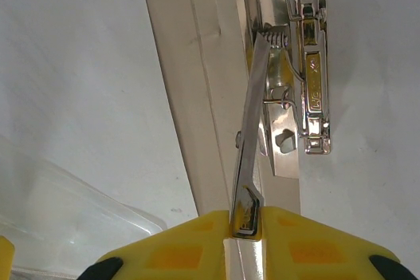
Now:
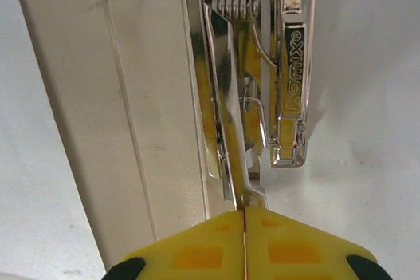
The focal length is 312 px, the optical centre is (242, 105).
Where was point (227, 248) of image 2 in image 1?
on the gripper
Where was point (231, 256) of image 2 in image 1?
on the gripper
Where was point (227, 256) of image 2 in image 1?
on the gripper
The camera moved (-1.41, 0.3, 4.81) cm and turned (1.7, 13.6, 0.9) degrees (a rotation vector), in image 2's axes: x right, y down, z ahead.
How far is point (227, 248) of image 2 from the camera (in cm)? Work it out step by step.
In image 1: it moves with the camera, so can't triangulate
Estimated depth ≈ 6.8 cm
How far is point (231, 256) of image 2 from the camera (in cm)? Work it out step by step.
In image 1: it moves with the camera, so can't triangulate
Estimated depth ≈ 6.4 cm
